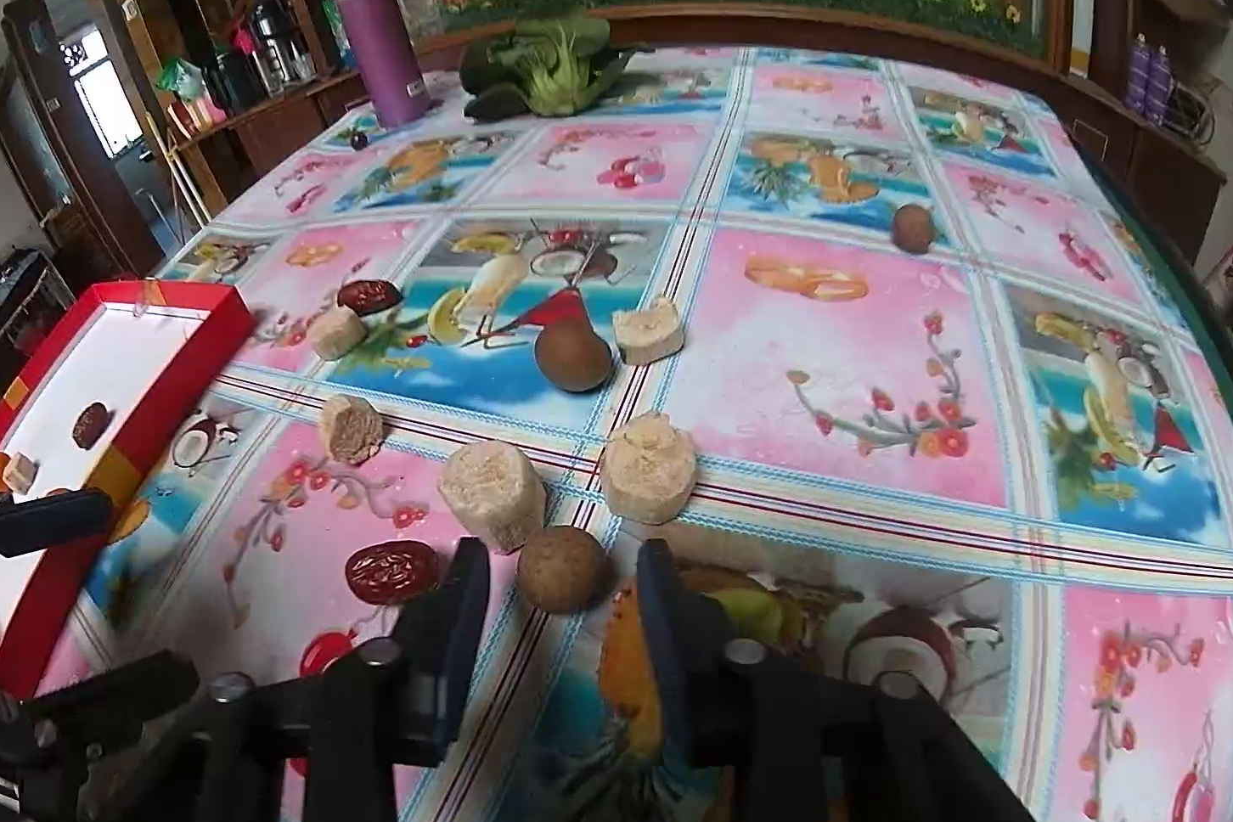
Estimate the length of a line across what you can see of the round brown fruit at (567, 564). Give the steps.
True size ≈ 2.2 cm
Edges: (567, 526), (567, 616)
Apparent size = 616 - 526 = 90 px
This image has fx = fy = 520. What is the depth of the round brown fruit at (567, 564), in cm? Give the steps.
Distance from the camera = focal length · true size / apparent size = 520 · 2.2 / 90 = 12.7 cm
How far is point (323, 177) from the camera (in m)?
0.414
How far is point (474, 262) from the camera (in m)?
0.248
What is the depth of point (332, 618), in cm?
14.0
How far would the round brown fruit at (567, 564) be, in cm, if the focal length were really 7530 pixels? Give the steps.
Distance from the camera = focal length · true size / apparent size = 7530 · 2.2 / 90 = 184.1 cm
